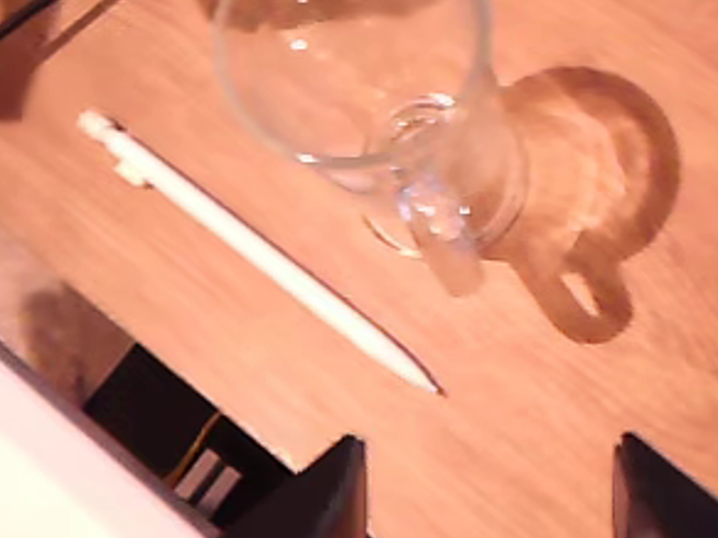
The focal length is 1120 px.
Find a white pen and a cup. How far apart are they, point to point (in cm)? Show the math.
White pen: pixel (141, 168), depth ≈ 36.0 cm
Cup: pixel (365, 114), depth ≈ 35.9 cm
Difference across the image ≈ 7.4 cm
Depth difference = 36.0 − 35.9 = 0.1 cm
Distance = √(difference across the image² + depth difference²) = √(7.4² + 0.1²) = 7.4 cm
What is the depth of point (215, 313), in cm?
35.1
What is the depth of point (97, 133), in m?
0.367
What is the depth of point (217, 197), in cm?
36.1
